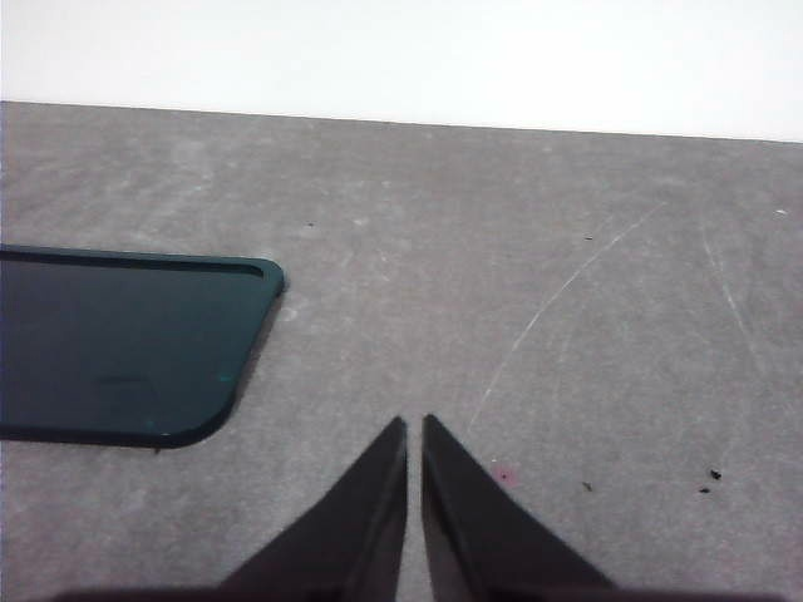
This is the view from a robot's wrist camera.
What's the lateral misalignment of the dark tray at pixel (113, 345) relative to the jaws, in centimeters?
Left: 16.6 cm
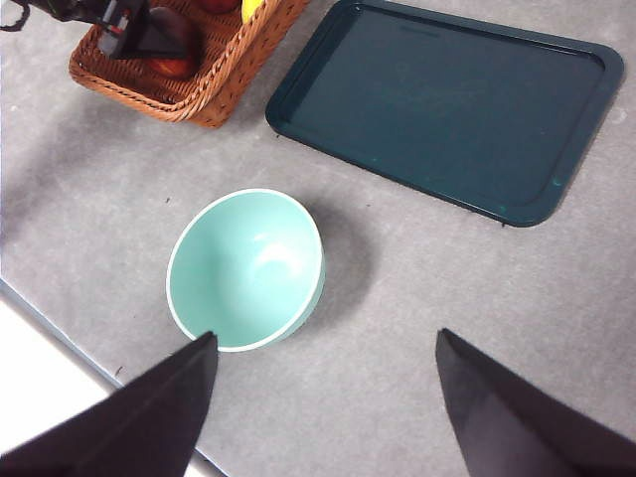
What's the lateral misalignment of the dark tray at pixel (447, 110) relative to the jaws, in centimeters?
Right: 10.0 cm
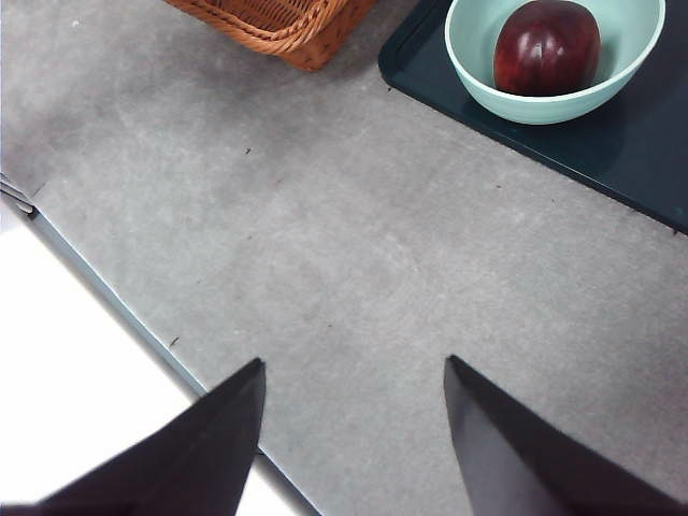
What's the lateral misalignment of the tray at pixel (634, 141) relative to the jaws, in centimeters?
Right: 17.4 cm
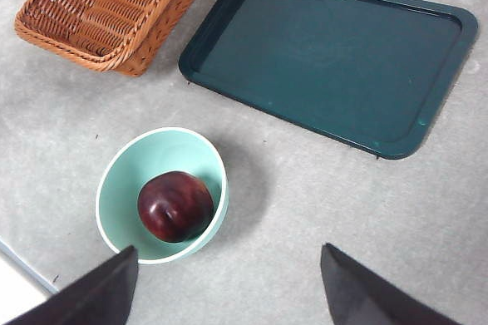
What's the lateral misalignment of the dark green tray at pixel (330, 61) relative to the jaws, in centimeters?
Right: 10.1 cm
